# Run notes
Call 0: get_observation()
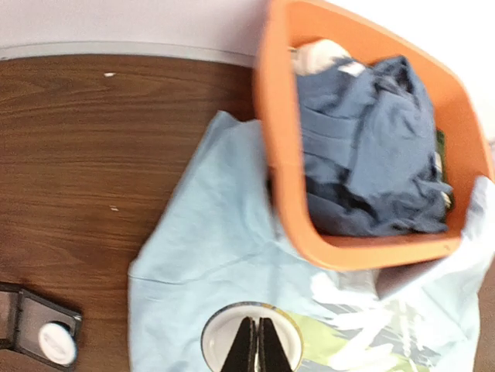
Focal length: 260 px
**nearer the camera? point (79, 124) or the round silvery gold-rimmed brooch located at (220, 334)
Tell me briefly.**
The round silvery gold-rimmed brooch located at (220, 334), it seems.

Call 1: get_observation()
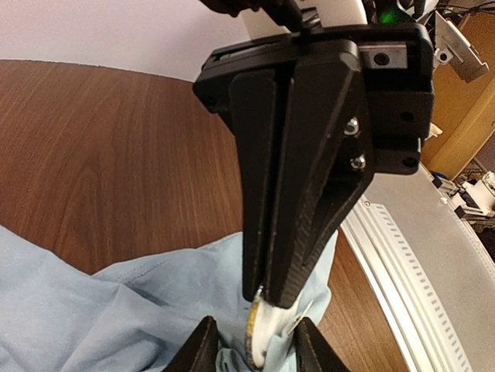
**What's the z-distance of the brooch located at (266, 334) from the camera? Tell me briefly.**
Estimated at 7.9 cm.

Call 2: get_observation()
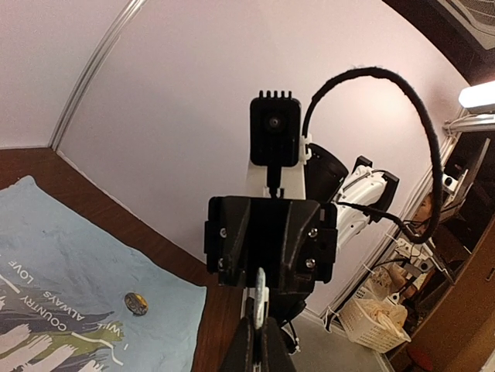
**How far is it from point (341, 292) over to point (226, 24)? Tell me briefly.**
About 85.7 cm apart.

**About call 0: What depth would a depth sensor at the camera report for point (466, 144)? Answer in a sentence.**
I'd estimate 32.6 cm.

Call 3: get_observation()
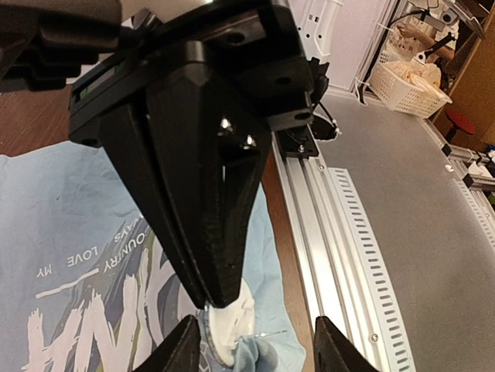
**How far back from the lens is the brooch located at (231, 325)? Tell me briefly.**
9.1 cm.

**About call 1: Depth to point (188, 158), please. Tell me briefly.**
Around 27.8 cm.

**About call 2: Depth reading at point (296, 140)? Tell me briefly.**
Maybe 17.6 cm.

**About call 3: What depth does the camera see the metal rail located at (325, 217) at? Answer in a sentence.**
It's roughly 35.9 cm from the lens.

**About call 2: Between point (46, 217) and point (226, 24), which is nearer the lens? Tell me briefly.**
Should be point (46, 217).

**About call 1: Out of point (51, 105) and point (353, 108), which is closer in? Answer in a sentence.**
Point (353, 108) is closer to the camera.

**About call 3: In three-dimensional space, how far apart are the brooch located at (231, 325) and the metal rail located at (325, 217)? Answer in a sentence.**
That's roughly 29.0 cm.

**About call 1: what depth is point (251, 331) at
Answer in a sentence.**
Its depth is about 7.3 cm.

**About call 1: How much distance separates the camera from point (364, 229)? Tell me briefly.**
32.2 cm or so.

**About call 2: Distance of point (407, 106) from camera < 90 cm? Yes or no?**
yes

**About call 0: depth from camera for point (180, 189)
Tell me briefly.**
Maybe 23.2 cm.

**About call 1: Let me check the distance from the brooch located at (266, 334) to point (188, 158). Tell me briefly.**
Looks like 23.0 cm.

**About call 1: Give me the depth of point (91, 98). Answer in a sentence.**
The camera is 28.2 cm from point (91, 98).

